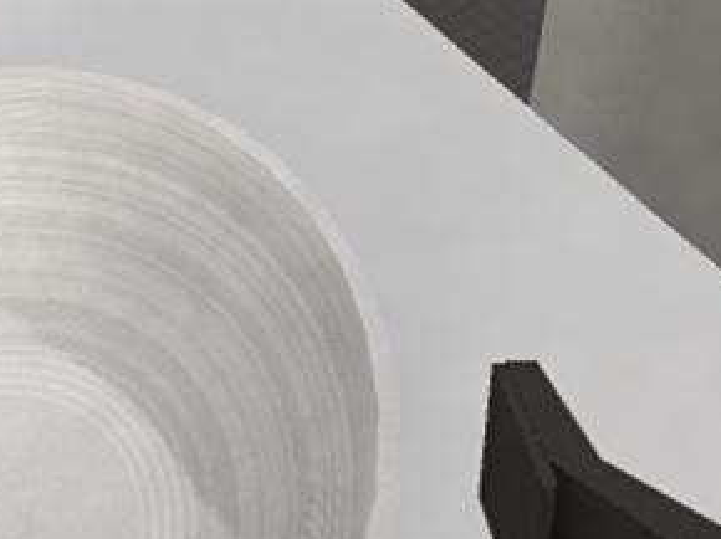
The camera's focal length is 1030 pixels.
Which way, up or down in the wrist camera picture, should the jaws move so they point straight at the bowl at (6,438)?
1. down
2. up

1

State whether the bowl at (6,438) appears left or right of the gripper.
1. right
2. left

2

I'm trying to aim at point (90,50) — tell me the sideways and up/down shift.
1. 2.6 cm to the left, then 0.8 cm up
2. 2.6 cm to the right, then 0.8 cm up

1

For a student exercise: find the displacement, in the gripper frame, from the fingertips to point (697,500).
1. 9.5 cm to the right, then 3.6 cm down, then 2.6 cm forward
2. 9.5 cm to the left, then 3.6 cm down, then 2.6 cm forward
3. 9.5 cm to the right, then 3.6 cm up, then 2.6 cm forward
4. 9.5 cm to the left, then 3.6 cm up, then 2.6 cm forward

1

